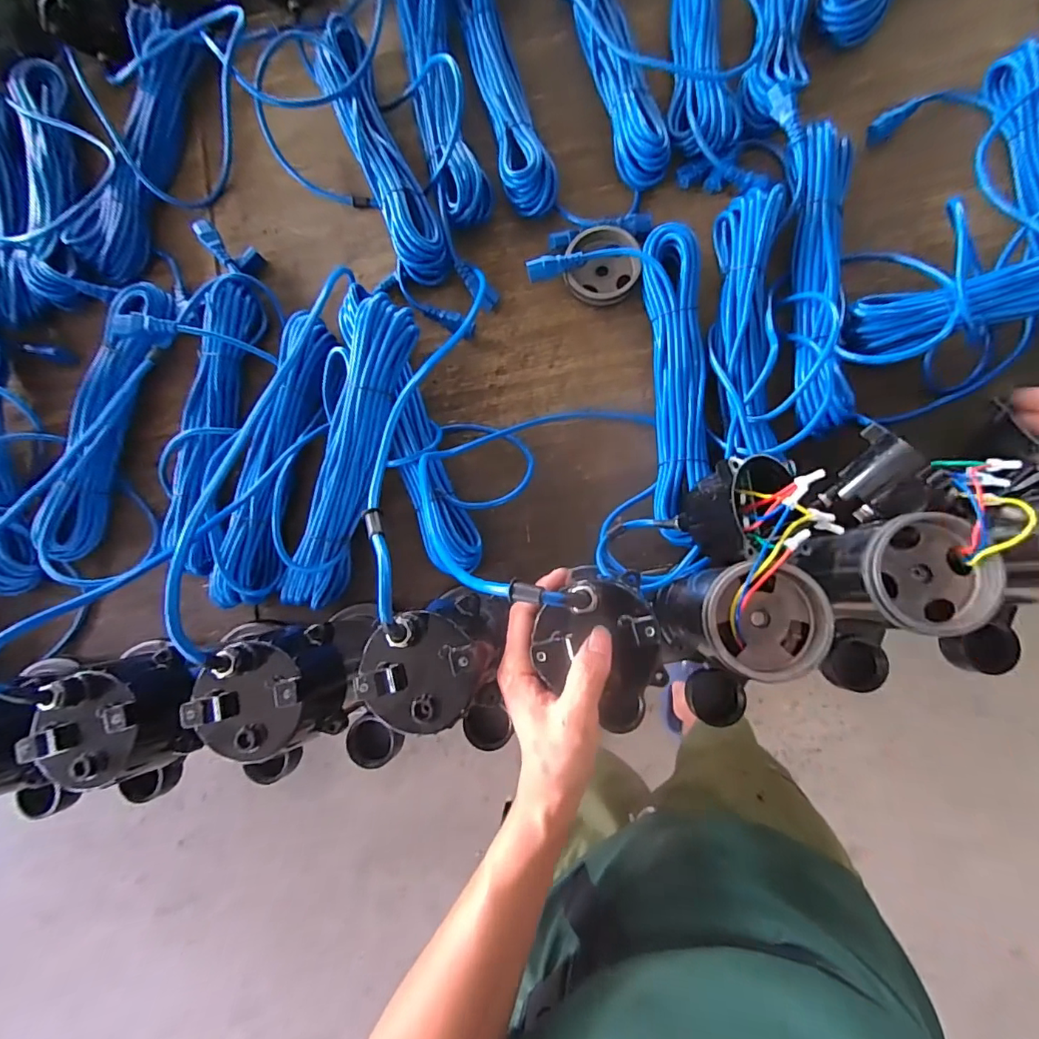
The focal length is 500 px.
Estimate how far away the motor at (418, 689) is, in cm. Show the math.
Edges: (478, 594), (478, 749)
Actual size ≈ 11.4 cm
Apparent size = 749 - 594 = 155 px
Distance = focal length · actual size / apparent size = 500 · 11.4 / 155 = 36.8 cm
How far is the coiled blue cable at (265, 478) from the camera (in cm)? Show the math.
Edges: (308, 312), (223, 608)
Actual size ≈ 35.4 cm
Apparent size = √((308 - 223)² + (608 - 312)²) = 308 px
Distance = focal length · actual size / apparent size = 500 · 35.4 / 308 = 57.5 cm
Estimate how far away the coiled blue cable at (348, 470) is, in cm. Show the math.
Edges: (386, 294), (316, 610)
Actual size ≈ 35.3 cm
Apparent size = √((386 - 316)² + (610 - 294)²) = 324 px
Distance = focal length · actual size / apparent size = 500 · 35.3 / 324 = 54.5 cm
